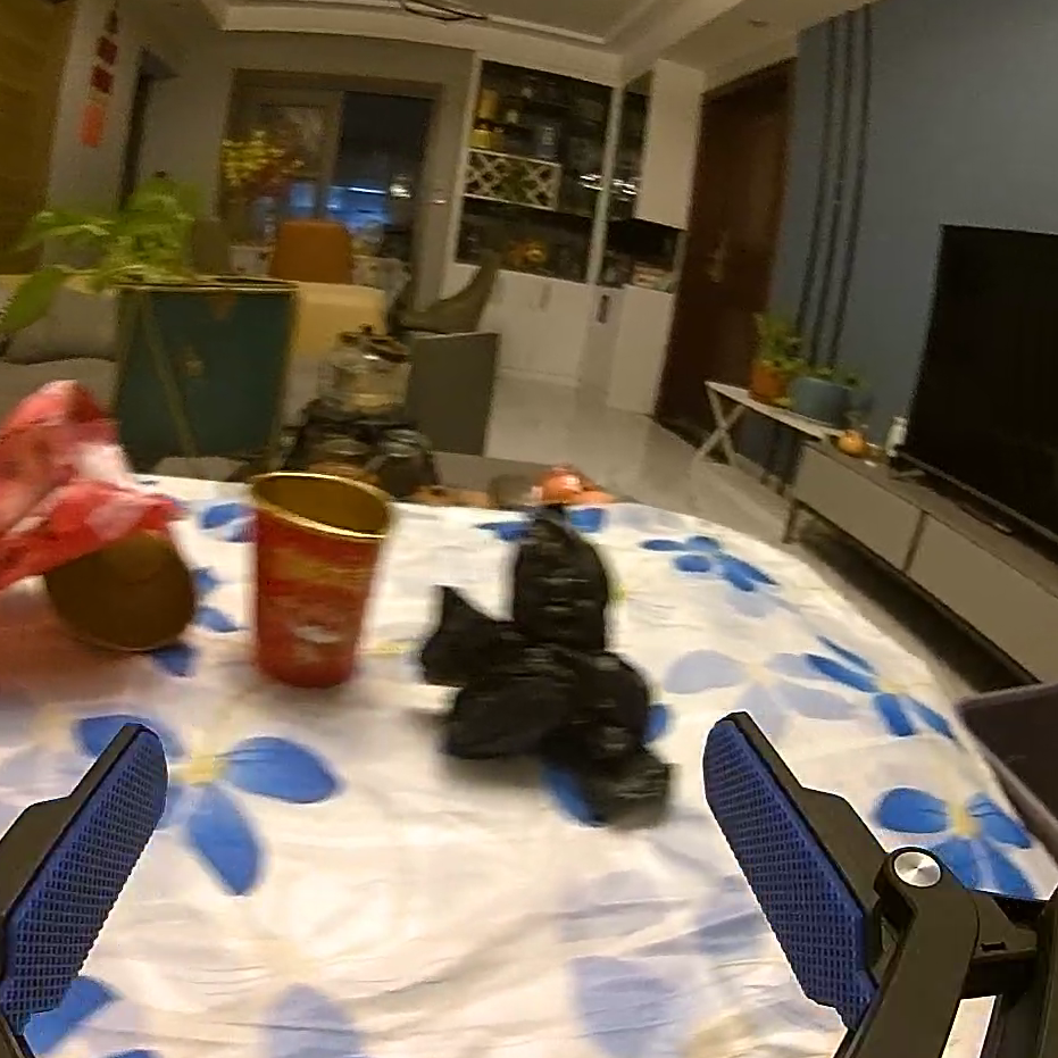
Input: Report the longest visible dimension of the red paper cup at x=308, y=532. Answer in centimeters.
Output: 9.8 cm
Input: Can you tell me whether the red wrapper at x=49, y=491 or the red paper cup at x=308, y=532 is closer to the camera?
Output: the red wrapper
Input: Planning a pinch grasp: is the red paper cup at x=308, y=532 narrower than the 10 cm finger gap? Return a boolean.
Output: true
